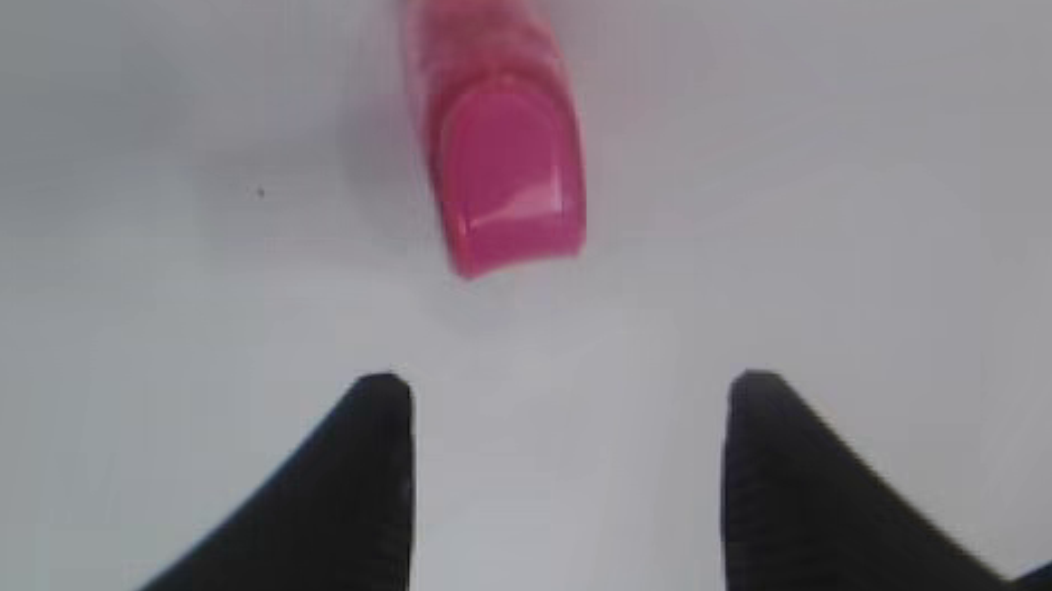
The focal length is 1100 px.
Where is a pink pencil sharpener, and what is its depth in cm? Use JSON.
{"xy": [495, 146], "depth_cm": 12.9}
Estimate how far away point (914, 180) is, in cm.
18.7
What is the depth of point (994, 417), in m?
0.219
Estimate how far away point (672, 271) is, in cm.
18.7
